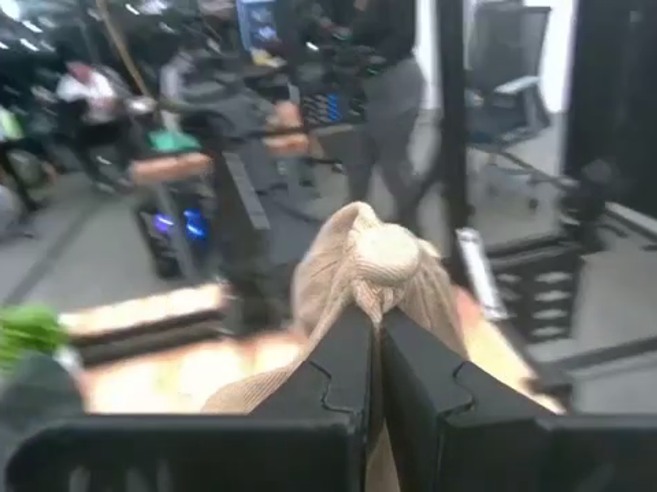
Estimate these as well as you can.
(1) The point at [245, 118] — depth? [m] Digits only.
Solution: 0.55
(2) Need depth of the point at [85, 260] from the camera. [m] Digits only.
Solution: 3.22
(3) Camera distance of the point at [259, 25]? [m] Digits only.
Solution: 3.30
(4) the depth at the point at [427, 258]? [m] Digits only.
Solution: 0.11
(5) How far away does the point at [598, 92] sit from the point where this was shot? [m] Digits only.
Solution: 2.68
(6) Judging from the image, how far is the point at [598, 92] from the point at [587, 327]? [m] Digits only.
Solution: 1.61
(7) If you stretched a string from the point at [259, 25] straight to the point at [85, 260], how long would it be? [m] Digits only.
Solution: 2.15
